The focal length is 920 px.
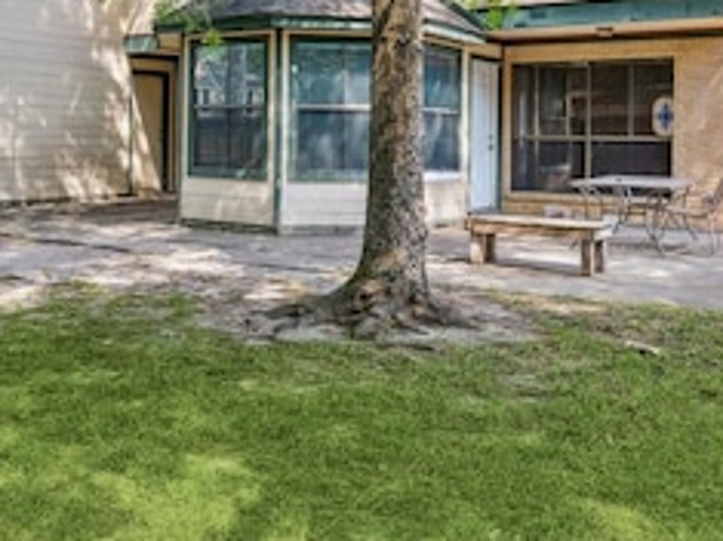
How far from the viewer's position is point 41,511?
3392 millimetres

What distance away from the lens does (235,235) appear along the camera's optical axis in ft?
38.0

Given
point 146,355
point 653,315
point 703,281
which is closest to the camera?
point 146,355

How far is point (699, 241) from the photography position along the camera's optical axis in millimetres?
11438

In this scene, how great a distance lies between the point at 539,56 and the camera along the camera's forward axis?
1363 centimetres

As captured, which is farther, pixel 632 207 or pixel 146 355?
pixel 632 207

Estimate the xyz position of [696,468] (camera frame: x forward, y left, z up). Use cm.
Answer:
(396, -136, -78)

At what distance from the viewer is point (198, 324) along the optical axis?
657 cm

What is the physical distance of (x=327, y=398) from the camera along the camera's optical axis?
192 inches

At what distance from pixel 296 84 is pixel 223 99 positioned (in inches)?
47.4

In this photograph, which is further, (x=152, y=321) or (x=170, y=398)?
(x=152, y=321)

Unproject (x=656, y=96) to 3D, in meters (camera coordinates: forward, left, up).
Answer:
(12.85, -4.12, 2.49)

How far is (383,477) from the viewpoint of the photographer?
3.79m

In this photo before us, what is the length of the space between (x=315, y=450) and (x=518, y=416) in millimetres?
1101

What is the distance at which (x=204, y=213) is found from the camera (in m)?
12.2

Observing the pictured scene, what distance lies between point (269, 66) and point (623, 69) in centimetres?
523

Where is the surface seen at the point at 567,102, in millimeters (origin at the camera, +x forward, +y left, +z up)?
(13667, -3063, 2565)

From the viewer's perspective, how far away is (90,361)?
5.49 metres

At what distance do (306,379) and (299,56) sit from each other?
6.90 meters

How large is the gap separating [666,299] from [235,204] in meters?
6.02

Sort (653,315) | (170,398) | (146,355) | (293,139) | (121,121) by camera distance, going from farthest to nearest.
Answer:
(121,121), (293,139), (653,315), (146,355), (170,398)

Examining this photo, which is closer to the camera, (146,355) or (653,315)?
(146,355)

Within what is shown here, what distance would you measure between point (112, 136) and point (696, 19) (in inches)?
389
